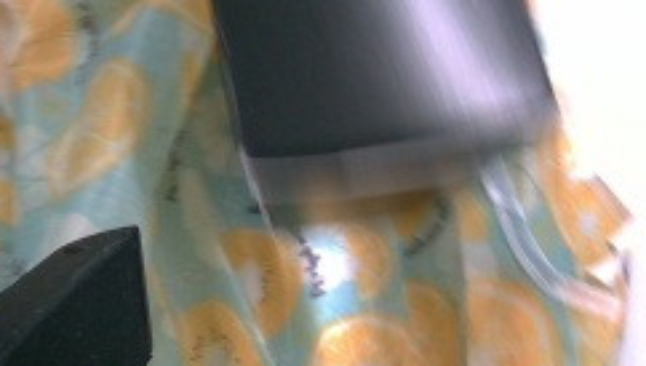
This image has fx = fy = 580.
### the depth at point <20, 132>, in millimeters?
About 209mm.

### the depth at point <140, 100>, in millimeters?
About 188mm.

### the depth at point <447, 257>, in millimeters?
About 203mm.

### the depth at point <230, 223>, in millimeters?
About 217mm.

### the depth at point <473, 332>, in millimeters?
About 174mm.

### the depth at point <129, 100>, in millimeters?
About 187mm.

